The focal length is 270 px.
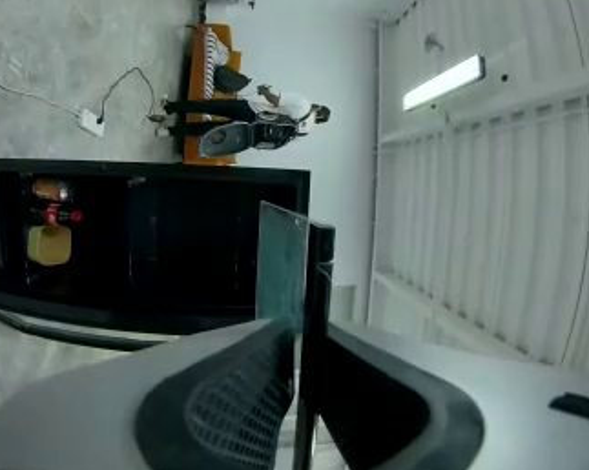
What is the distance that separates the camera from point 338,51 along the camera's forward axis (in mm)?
3223

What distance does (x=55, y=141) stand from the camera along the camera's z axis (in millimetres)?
921

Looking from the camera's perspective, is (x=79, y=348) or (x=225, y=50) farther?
(x=225, y=50)

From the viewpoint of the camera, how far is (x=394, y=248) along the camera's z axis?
11.771ft

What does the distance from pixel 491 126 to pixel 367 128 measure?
6.115 feet

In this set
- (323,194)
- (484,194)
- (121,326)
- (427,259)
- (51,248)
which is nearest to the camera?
(121,326)

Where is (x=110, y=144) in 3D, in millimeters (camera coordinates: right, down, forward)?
(-1113, -505, 1414)

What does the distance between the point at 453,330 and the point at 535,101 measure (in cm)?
194.3

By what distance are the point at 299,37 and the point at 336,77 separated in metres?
0.75

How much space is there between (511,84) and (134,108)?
2.86m

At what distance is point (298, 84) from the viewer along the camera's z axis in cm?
323.7

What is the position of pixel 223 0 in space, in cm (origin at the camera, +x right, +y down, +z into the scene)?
(-94.6, -296.8, 269.5)

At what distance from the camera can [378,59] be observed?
3.32 m

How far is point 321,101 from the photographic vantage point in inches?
131.29

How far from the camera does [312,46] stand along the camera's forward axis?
10.327 ft

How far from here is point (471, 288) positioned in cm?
222.6

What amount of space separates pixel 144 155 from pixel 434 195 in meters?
2.80

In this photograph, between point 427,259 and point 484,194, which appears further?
point 427,259

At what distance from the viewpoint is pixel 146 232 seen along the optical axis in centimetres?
79.7

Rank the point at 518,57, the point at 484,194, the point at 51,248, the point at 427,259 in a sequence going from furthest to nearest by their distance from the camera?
the point at 427,259, the point at 484,194, the point at 518,57, the point at 51,248

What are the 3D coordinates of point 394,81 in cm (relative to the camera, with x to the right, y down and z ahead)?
(140.5, -209.9, 328.5)

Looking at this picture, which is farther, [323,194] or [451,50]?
[323,194]

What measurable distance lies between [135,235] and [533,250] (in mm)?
2312
